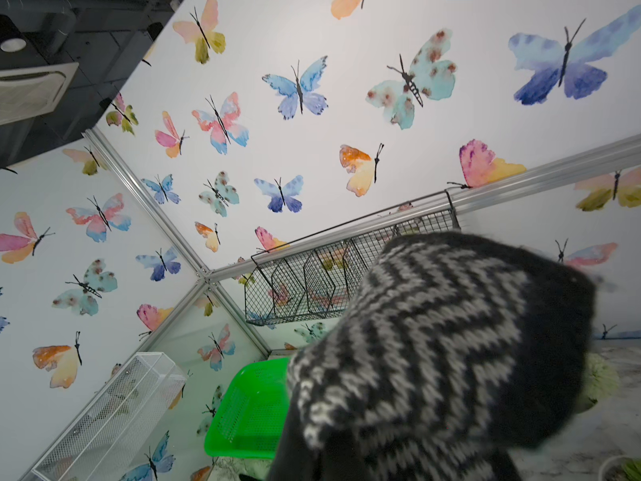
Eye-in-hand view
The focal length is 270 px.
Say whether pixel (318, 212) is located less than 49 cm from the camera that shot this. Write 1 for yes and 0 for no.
0
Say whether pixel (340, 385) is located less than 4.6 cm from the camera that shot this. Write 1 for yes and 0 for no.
0
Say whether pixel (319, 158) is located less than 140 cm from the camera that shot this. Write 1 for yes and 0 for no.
1
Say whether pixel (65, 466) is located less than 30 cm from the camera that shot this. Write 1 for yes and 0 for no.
0
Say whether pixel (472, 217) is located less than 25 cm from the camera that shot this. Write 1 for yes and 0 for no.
0
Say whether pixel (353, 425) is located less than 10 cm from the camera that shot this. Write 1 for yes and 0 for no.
1
